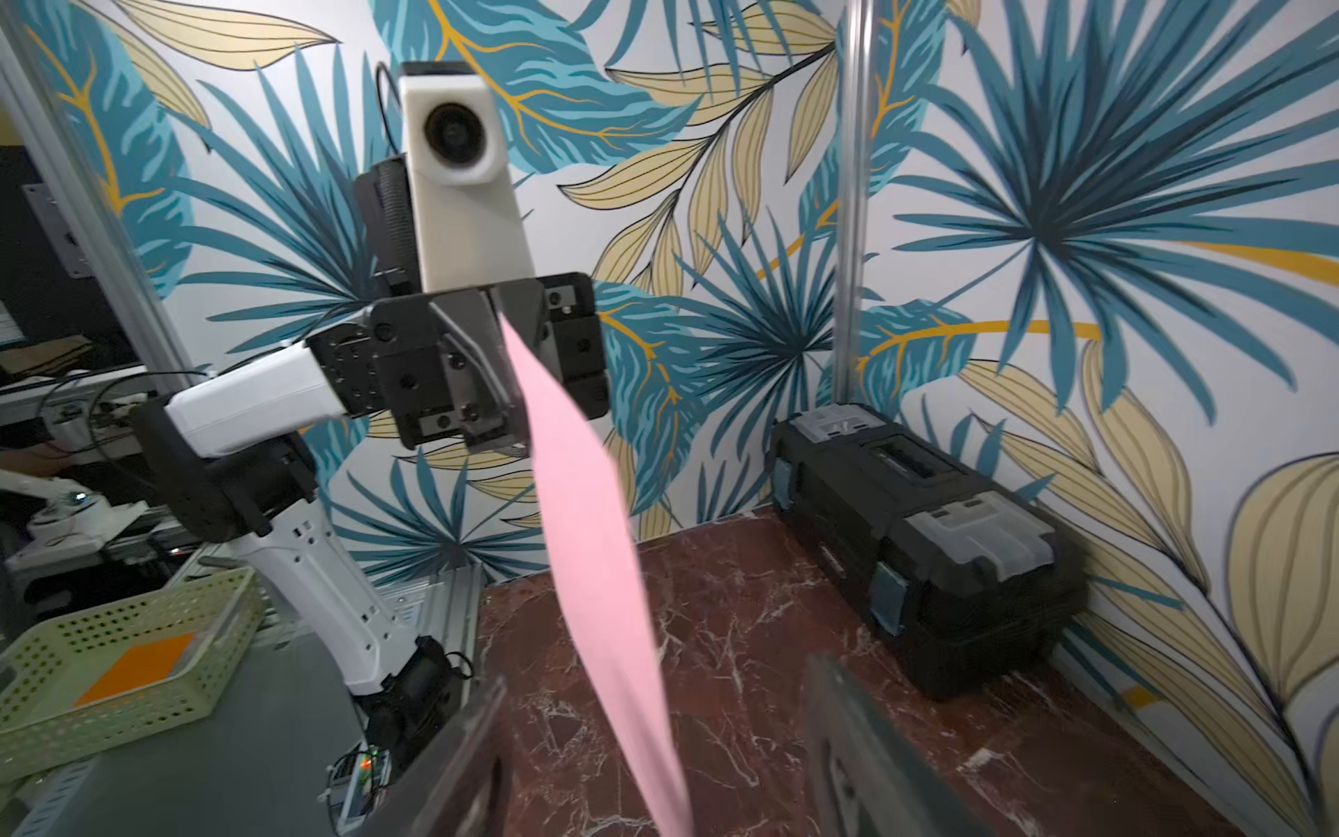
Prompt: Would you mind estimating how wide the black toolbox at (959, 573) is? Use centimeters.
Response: 23.8

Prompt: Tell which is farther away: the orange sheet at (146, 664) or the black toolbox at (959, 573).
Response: orange sheet

